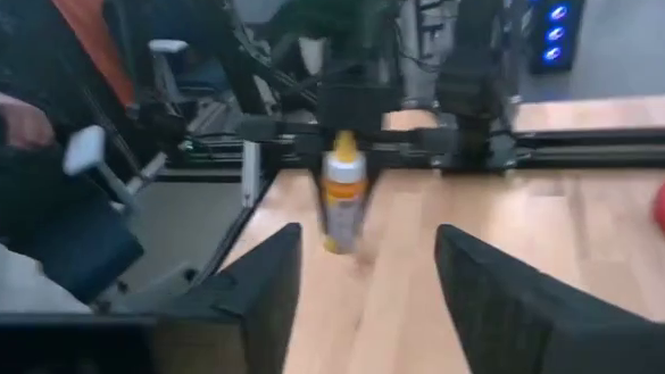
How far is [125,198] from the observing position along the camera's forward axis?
55.08 inches

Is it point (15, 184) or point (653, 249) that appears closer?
point (653, 249)

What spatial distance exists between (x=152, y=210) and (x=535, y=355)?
2.47m

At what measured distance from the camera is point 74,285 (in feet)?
3.50

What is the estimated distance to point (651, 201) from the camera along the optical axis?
0.46m

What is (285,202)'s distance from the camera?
0.64 m

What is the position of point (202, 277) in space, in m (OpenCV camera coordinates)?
(-0.193, 0.136, 0.549)

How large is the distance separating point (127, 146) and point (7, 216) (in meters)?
1.28

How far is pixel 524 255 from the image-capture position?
1.474ft

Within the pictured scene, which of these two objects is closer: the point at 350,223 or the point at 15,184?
the point at 350,223

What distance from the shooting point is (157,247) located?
77.41 inches

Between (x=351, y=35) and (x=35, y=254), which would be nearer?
(x=351, y=35)

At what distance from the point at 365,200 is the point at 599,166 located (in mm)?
407

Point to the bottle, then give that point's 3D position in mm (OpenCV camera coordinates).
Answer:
(343, 201), at (10, 12, 311)

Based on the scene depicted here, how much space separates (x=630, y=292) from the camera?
38.4 cm

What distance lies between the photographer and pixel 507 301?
69mm

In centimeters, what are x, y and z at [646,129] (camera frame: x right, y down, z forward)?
(45.7, -8.4, 53.2)

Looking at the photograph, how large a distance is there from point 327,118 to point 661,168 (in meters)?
0.49
